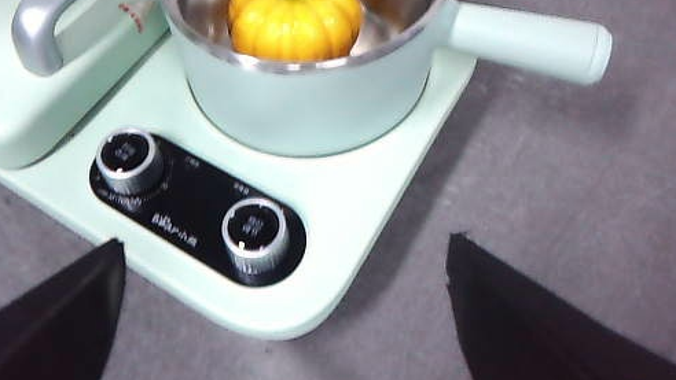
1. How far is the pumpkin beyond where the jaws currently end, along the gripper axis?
around 24.5 cm
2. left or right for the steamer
right
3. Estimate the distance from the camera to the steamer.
around 30.8 cm
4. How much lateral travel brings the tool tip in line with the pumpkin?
0.6 cm right
